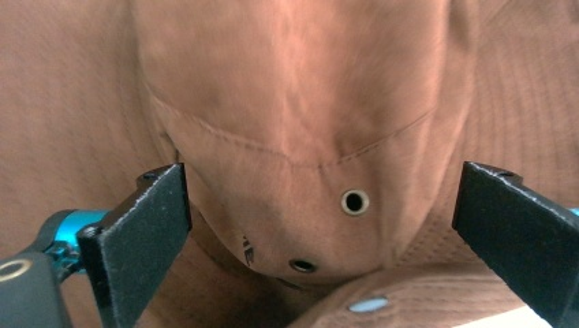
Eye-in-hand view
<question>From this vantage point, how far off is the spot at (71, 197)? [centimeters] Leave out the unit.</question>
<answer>13.4</answer>
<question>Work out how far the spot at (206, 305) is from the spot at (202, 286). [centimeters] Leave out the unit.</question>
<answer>0.8</answer>
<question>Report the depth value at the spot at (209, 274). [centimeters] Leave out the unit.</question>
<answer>13.4</answer>
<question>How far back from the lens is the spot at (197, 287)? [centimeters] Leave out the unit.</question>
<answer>13.1</answer>
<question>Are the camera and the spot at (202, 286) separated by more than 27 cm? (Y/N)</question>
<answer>N</answer>
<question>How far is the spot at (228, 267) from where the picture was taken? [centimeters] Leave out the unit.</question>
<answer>13.5</answer>
